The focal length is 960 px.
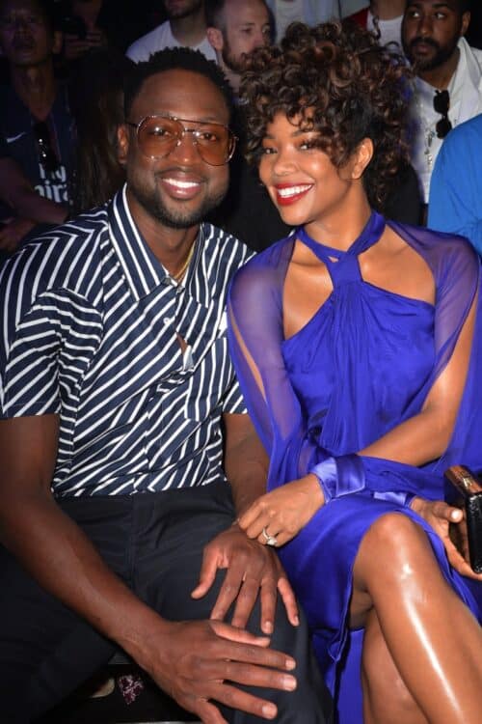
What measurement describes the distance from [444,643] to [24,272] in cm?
105

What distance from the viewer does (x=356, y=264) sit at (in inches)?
83.0

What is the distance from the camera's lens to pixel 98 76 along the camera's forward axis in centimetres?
348

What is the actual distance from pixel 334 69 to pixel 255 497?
948 mm

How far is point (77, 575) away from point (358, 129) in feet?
3.68

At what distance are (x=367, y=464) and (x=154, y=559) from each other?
0.47 metres

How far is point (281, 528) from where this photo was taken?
1.84m

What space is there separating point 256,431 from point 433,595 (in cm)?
67

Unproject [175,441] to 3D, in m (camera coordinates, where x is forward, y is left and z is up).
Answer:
(2.05, 0.14, -0.17)

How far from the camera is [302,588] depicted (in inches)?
74.9

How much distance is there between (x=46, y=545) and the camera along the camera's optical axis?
1.80 metres

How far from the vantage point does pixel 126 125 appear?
86.0 inches

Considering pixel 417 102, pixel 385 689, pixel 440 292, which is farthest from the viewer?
pixel 417 102

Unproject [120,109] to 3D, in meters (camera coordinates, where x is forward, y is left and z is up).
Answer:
(3.25, 0.41, 0.86)

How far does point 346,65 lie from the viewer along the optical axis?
2102 mm

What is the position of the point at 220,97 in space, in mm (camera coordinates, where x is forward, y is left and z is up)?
(2156, 47, 597)

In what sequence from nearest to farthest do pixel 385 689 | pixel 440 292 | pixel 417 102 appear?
pixel 385 689, pixel 440 292, pixel 417 102

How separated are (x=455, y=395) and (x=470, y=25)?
340 cm

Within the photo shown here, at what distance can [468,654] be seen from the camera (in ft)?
5.14

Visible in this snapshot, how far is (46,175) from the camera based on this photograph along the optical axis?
13.4 ft

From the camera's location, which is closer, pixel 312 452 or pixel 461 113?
pixel 312 452

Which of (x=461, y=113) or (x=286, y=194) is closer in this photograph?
(x=286, y=194)
